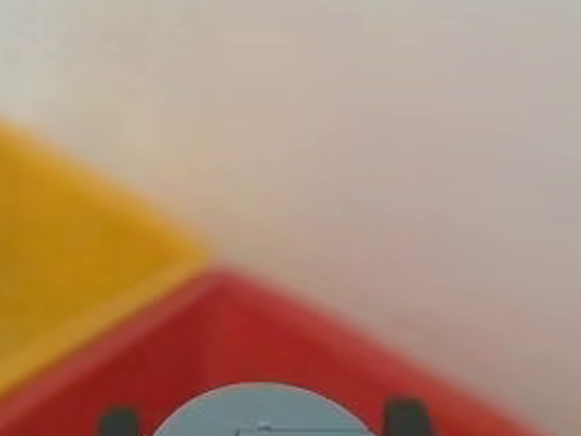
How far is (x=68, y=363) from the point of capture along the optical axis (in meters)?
0.290

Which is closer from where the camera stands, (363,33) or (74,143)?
(363,33)

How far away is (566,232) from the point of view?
0.351 m

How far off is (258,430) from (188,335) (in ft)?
0.627

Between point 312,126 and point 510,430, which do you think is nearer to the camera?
point 510,430

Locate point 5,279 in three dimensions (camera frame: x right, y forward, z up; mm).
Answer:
(-144, 421, -31)

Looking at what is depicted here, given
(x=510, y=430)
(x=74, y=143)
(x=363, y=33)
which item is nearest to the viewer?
(x=510, y=430)

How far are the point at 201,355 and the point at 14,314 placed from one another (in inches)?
4.28

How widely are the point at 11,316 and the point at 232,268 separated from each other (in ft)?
0.402

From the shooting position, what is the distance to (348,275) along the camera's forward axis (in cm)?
42.2

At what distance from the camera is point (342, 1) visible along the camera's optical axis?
1.218ft

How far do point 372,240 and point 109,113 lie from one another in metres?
0.173

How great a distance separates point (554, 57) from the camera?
33.0cm

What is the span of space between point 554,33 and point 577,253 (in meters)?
0.089

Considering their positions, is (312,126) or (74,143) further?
(74,143)

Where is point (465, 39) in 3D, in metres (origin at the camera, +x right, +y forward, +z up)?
(0.069, 0.346, 0.070)

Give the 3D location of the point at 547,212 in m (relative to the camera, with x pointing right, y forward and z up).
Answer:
(0.103, 0.353, 0.002)

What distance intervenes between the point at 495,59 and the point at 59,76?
0.859 feet

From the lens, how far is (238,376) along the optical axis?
1.160 feet

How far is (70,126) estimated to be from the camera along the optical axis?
502 millimetres

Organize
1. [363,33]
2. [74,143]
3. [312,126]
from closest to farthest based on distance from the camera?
[363,33]
[312,126]
[74,143]

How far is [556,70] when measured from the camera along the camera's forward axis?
331mm

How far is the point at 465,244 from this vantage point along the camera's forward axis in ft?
1.245
